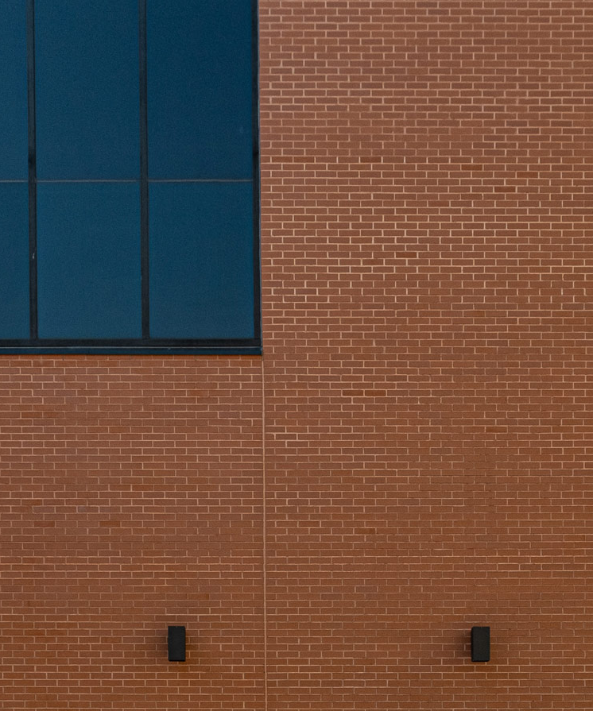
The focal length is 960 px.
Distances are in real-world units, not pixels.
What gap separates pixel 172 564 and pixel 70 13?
5.54 meters

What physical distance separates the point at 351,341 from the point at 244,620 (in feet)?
9.52

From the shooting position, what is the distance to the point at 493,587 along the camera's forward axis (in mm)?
9516

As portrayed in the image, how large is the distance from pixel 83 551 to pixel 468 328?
437 centimetres

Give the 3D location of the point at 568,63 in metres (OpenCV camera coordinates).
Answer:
(2.71, -2.92, 9.17)

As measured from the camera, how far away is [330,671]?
963cm

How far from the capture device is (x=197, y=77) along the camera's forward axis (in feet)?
30.9

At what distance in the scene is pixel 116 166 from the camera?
31.3 ft

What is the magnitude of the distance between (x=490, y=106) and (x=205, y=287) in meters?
3.35

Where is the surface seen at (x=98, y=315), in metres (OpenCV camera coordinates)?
(-1.95, -0.41, 9.64)

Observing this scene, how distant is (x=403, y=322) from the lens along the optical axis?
9.43 metres

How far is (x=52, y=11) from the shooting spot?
31.1 ft

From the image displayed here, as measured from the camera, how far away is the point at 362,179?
935 cm

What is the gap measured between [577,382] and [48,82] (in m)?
6.06

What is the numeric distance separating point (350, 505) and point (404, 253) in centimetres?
254

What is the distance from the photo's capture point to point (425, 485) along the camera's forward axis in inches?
375

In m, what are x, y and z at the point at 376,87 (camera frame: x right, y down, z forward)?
(0.79, -2.66, 9.28)

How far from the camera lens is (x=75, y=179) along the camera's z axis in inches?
377
